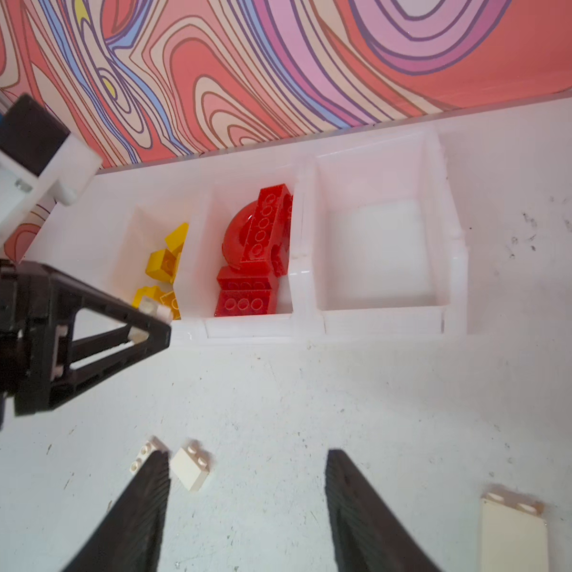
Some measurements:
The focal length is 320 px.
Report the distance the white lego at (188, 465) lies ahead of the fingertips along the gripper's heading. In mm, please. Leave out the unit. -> 134
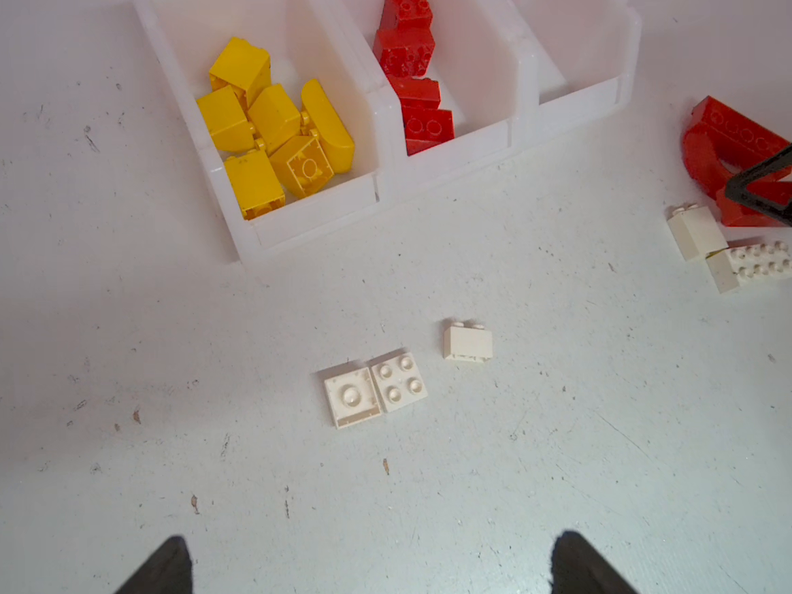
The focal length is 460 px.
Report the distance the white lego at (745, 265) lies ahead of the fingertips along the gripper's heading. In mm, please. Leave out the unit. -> 295
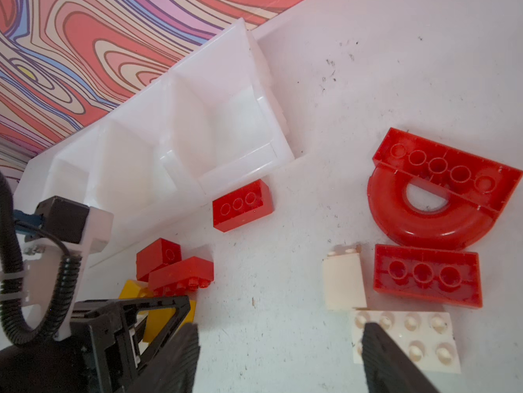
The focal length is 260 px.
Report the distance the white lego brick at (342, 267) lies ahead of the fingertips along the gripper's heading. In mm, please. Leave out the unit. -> 103
